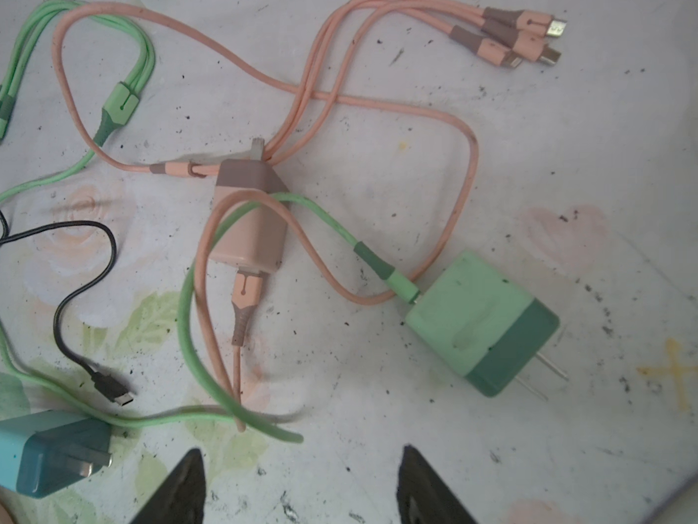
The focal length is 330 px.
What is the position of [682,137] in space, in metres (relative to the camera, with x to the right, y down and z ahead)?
(0.145, -0.051, 0.174)

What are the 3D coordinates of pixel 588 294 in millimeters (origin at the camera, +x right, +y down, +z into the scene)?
(105, 14, 166)

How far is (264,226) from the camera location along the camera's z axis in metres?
0.153

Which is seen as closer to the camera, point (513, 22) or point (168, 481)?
point (168, 481)

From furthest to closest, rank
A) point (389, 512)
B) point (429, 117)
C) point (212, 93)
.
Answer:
point (212, 93) > point (429, 117) > point (389, 512)

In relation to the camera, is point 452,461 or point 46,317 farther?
point 46,317

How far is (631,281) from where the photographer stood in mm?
165

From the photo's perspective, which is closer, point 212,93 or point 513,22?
point 513,22

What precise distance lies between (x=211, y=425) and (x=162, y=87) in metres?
0.206

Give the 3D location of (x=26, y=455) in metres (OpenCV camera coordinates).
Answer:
(-0.156, 0.088, 0.136)

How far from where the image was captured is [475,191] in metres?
0.179

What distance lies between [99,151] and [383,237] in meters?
0.186

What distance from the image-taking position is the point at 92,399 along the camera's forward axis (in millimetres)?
181

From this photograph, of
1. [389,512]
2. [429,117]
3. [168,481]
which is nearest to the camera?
[168,481]

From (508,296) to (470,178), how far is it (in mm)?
52

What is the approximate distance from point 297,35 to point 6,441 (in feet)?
0.863

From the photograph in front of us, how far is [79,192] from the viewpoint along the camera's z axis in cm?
20.7

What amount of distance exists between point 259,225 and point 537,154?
0.455ft

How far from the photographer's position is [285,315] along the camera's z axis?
0.177 metres

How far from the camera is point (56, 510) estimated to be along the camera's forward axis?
17.1 centimetres

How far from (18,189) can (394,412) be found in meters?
0.291

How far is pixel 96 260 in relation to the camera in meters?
0.196

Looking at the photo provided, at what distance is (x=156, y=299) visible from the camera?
187 millimetres
